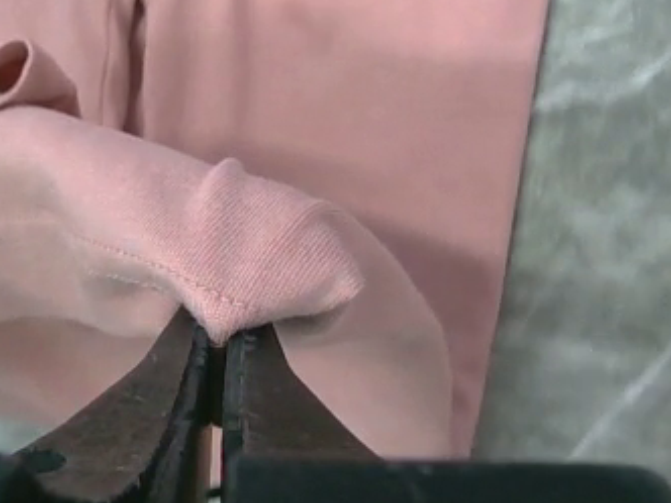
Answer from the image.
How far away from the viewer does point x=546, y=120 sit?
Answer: about 27.1 cm
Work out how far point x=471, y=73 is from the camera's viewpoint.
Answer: about 27.4 cm
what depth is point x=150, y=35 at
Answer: about 29.3 cm
